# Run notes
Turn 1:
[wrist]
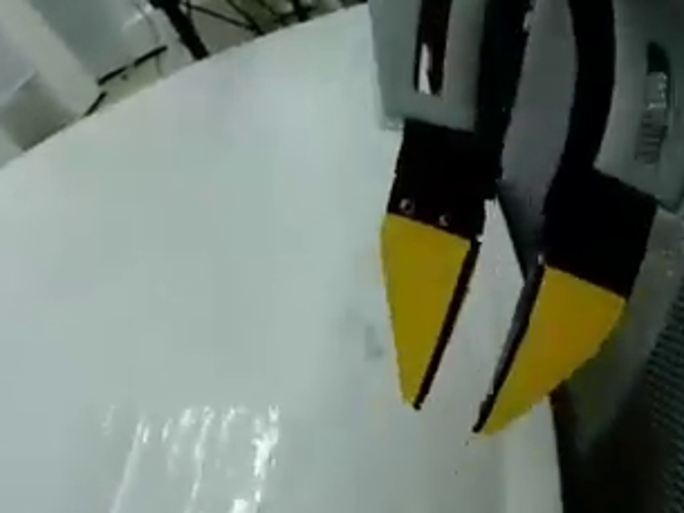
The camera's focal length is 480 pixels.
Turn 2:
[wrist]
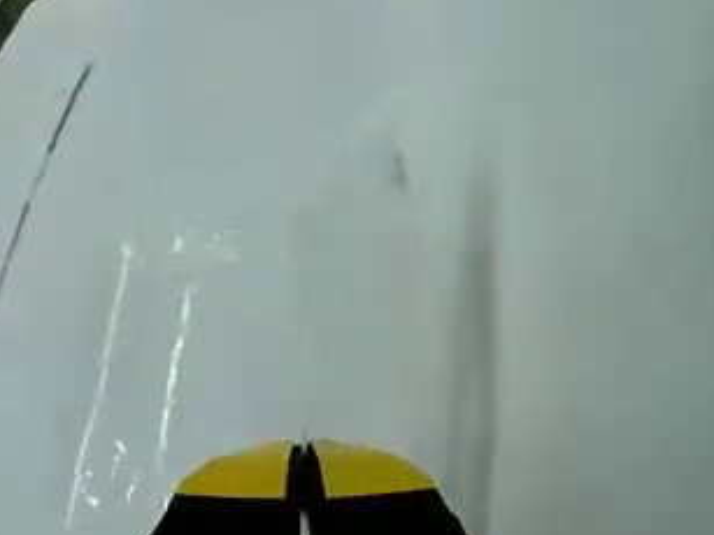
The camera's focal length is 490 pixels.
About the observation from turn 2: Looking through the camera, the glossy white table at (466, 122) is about 7.6 inches away.
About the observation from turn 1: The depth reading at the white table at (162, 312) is 12.3 inches.
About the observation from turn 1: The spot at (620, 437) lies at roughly 6.7 inches from the camera.
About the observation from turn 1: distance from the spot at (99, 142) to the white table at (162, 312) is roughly 18.6 inches
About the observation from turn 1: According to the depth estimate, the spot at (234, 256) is 13.0 inches from the camera.
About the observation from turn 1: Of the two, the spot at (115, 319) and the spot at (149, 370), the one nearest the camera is the spot at (149, 370).
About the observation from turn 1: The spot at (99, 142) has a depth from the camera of 25.7 inches.
